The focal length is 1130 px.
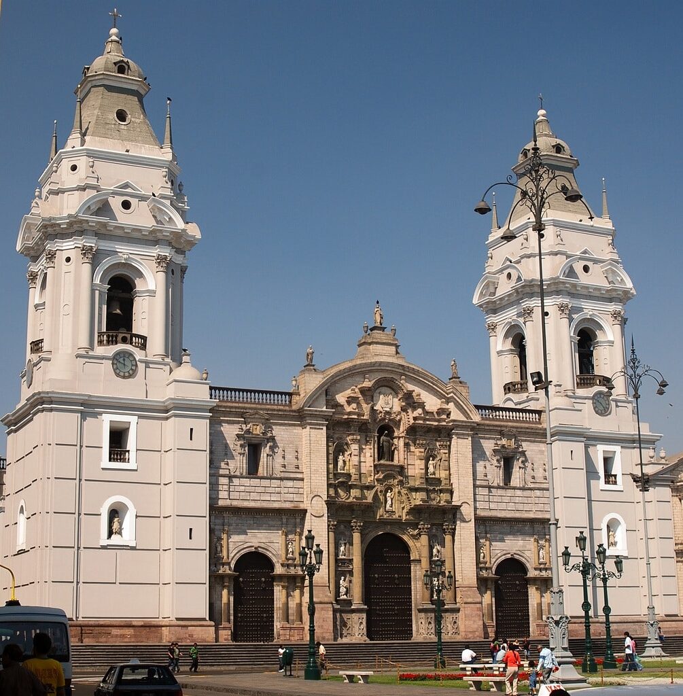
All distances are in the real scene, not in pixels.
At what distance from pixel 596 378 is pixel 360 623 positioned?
19.9m

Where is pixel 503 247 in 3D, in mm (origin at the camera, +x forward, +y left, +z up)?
(68375, -9792, 6043)

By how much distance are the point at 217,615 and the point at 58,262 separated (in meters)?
18.1

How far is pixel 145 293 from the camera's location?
54562mm

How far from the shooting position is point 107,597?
49.7m

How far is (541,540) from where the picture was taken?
60.8m

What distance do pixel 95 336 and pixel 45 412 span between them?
446 cm

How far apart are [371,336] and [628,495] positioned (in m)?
17.3

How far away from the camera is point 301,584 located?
54500 mm

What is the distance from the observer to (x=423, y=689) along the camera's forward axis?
111 ft

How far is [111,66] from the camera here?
57625 mm

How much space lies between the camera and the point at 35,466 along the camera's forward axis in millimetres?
51031

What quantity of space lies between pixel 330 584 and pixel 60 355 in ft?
55.1

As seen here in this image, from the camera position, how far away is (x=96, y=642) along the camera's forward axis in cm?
4850

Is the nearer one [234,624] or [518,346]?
[234,624]

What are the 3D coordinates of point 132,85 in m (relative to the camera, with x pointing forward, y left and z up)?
(57.78, 10.66, 13.35)

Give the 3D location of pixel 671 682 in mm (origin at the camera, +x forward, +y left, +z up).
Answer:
(27656, -8054, -8145)

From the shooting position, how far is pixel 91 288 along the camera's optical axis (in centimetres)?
5297

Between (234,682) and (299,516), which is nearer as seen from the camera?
(234,682)

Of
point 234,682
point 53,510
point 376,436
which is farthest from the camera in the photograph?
point 376,436

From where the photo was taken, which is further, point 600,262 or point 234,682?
point 600,262

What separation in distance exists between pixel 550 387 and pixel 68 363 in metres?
26.5

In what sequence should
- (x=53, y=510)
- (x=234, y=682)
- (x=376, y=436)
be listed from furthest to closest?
(x=376, y=436), (x=53, y=510), (x=234, y=682)
